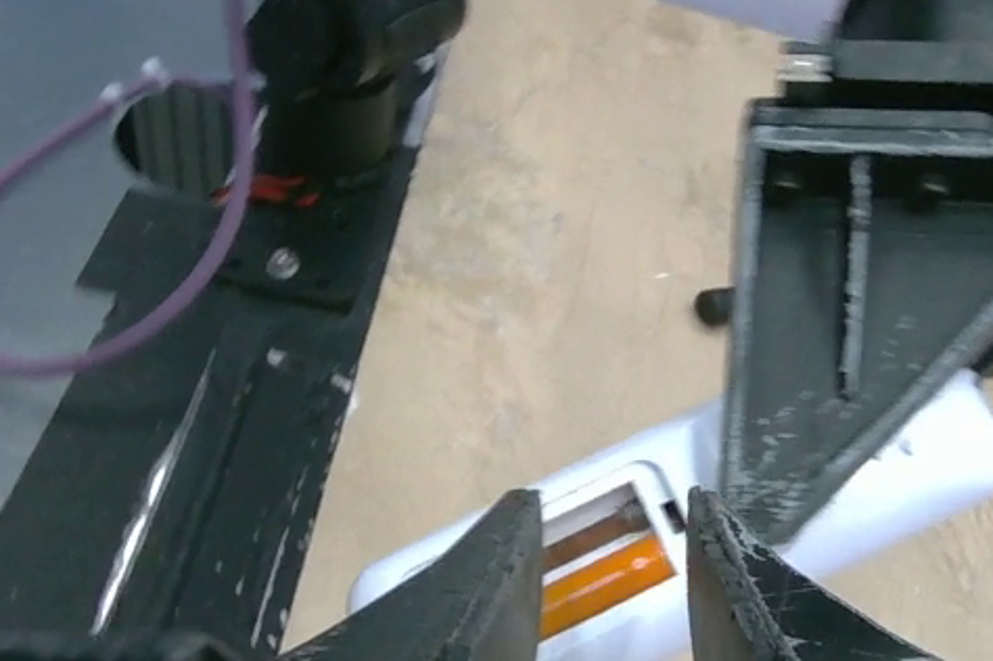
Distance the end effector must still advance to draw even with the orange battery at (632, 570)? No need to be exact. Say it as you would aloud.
Nine millimetres
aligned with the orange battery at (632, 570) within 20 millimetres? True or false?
False
